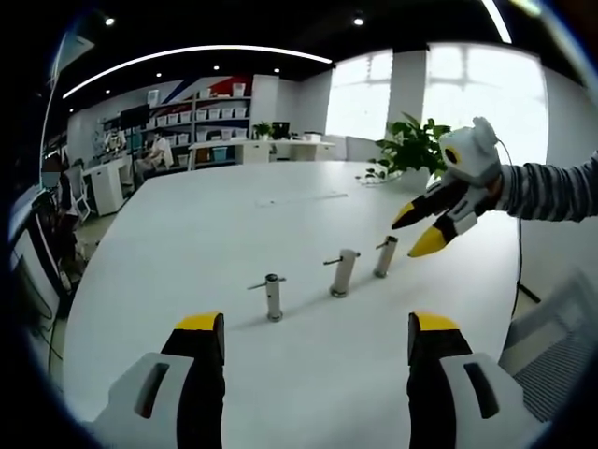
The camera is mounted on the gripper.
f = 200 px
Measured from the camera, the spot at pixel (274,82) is 14.3 feet away.
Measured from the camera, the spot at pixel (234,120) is 13.8 feet away.
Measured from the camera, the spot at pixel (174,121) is 11.1 feet away.
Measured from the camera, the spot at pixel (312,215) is 1.6 feet away.
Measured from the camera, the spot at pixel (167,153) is 9.6 feet away.
